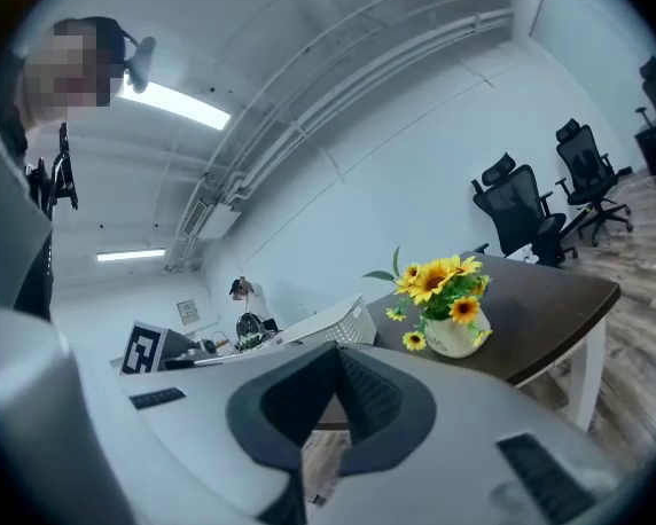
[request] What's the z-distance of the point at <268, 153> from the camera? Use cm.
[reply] approximately 187 centimetres
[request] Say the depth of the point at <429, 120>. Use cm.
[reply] approximately 147 centimetres
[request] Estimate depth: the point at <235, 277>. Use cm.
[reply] approximately 337 centimetres
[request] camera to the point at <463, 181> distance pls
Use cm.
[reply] approximately 143 centimetres
